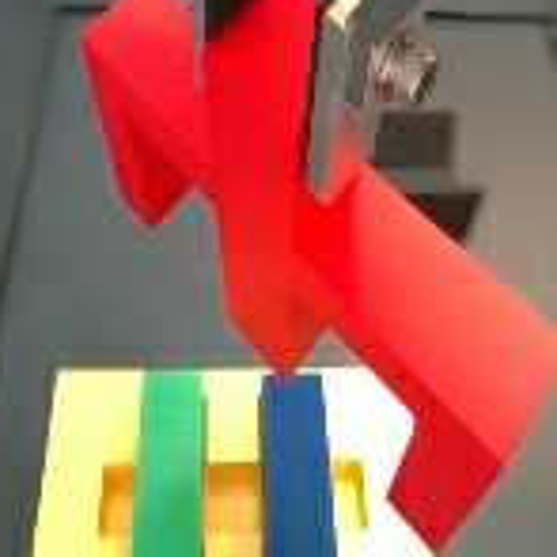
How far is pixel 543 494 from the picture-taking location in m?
0.433

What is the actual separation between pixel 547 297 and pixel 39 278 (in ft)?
1.377

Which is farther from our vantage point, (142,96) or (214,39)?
(142,96)

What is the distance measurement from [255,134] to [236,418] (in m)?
0.254

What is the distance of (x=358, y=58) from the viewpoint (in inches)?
4.47

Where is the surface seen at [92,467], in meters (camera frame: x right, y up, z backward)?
(-0.113, -0.086, -0.360)

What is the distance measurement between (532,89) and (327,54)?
0.567 m

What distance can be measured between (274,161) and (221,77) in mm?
20

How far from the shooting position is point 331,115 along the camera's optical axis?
0.124 meters

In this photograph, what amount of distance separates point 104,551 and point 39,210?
25.7 centimetres

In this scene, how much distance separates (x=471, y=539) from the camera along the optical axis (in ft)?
1.363

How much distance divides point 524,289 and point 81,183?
0.389 m

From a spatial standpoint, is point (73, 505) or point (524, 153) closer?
point (73, 505)

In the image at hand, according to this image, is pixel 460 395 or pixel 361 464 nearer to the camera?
pixel 460 395

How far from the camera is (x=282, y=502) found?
1.091 feet

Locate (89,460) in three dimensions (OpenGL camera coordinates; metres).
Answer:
(-0.116, -0.083, -0.362)

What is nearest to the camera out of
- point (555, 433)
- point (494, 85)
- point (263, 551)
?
point (263, 551)

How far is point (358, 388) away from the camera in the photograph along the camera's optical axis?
0.397m

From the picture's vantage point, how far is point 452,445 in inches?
6.10

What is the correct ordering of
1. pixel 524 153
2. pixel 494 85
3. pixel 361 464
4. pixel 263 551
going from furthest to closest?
pixel 494 85 → pixel 524 153 → pixel 361 464 → pixel 263 551

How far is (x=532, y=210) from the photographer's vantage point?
54.4 centimetres

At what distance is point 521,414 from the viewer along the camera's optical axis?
14.7 centimetres

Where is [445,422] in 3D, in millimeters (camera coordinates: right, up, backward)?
(41, -27, -152)
